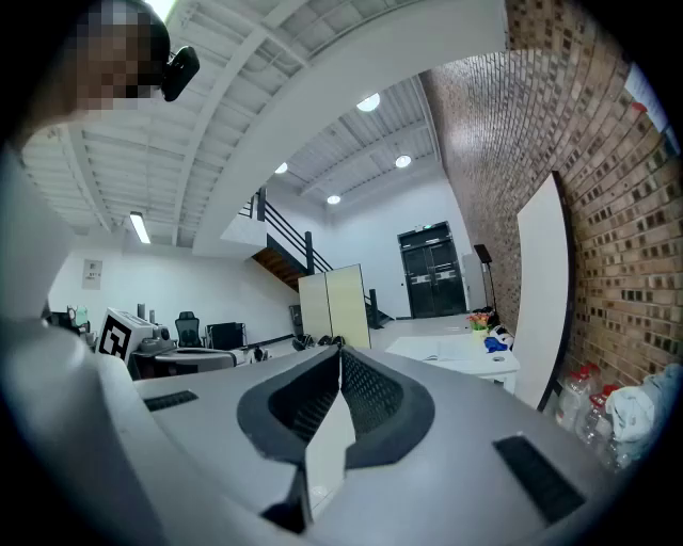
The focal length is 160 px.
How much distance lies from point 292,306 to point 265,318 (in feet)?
3.446

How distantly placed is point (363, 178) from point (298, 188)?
2.832 m

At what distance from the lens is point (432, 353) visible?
87.0cm

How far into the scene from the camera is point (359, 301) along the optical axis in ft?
10.454

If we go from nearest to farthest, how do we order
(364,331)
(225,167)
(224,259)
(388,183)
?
(225,167)
(364,331)
(224,259)
(388,183)

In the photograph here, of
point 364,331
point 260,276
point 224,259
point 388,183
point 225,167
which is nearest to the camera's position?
point 225,167

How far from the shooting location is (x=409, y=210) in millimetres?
5789

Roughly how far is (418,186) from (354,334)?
591.5cm

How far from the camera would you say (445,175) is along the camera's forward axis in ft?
16.430

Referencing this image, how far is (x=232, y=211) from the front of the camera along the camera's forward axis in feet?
6.359

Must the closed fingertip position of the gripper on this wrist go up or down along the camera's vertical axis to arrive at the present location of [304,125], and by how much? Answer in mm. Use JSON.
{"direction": "up", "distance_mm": 1184}

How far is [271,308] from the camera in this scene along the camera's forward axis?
458.2 centimetres

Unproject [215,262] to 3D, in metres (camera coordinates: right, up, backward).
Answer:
(-3.269, 0.148, -3.508)

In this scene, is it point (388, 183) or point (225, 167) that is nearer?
point (225, 167)

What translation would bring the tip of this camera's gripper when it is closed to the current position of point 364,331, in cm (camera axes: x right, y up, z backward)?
(45.9, -119.8, -295.5)

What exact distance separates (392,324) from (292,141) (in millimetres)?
5472

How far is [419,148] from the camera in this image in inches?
190.37

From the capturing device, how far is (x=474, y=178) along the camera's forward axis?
2307mm

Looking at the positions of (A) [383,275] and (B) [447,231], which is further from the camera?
(A) [383,275]

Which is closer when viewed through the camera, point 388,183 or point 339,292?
point 339,292

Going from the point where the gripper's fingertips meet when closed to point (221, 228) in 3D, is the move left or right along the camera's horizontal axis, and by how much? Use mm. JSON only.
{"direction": "left", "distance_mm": 2021}

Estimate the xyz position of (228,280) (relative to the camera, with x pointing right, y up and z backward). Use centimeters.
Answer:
(-297.9, -32.8, -372.0)

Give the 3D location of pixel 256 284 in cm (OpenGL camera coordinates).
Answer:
(-249.3, -45.8, -436.4)

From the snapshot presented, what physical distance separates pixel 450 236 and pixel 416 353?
548.4 centimetres

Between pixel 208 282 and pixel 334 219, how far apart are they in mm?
5985

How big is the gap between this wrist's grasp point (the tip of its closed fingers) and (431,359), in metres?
0.996

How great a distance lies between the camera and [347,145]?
4622mm
